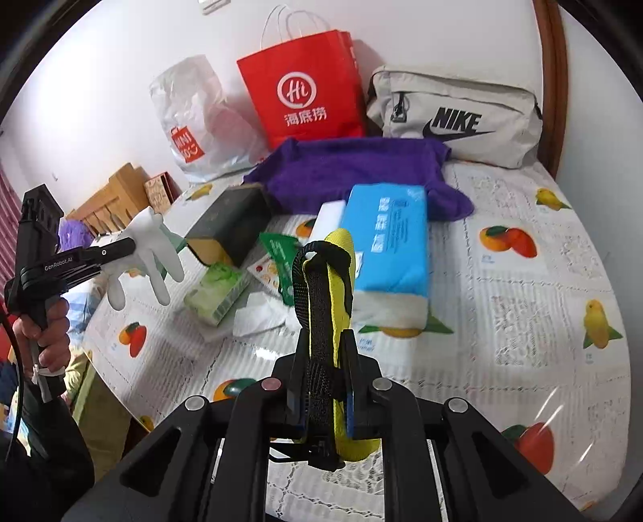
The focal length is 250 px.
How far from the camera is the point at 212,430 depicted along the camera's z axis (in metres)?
0.06

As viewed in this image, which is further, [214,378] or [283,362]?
[214,378]

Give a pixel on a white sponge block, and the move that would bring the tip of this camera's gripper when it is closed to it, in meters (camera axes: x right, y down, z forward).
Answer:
(330, 217), offset (0.003, -0.097, 0.136)

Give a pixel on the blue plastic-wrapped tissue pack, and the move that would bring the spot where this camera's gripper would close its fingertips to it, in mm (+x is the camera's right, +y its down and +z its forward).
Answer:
(388, 245), offset (52, -60, 79)

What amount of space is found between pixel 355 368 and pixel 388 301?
114mm

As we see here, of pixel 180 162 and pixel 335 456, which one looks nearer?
pixel 335 456

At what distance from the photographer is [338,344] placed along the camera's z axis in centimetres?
10.2

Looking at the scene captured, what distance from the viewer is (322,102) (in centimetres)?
42.2

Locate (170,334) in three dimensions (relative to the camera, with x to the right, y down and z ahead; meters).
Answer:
(-0.207, 0.081, 0.274)

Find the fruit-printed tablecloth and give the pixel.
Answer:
(543,301)

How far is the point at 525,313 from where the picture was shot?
0.19 meters

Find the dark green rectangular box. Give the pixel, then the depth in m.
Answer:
(229, 225), 0.295 m

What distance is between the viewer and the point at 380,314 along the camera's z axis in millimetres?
208

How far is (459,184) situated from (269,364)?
14.67 inches

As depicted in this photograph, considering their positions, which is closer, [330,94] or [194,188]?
[330,94]

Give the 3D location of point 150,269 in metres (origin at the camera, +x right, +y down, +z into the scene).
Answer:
(-0.189, -0.004, 0.217)

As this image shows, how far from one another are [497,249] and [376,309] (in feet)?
0.58

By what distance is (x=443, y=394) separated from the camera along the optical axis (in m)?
0.17

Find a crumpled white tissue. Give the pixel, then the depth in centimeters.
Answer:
(257, 313), 26.7 centimeters

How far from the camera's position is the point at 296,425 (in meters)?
0.06

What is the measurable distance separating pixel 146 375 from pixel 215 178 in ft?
1.65

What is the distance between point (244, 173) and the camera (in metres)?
0.54

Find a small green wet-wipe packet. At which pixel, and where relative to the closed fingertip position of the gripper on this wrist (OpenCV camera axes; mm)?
(217,293), offset (-128, -13, 139)
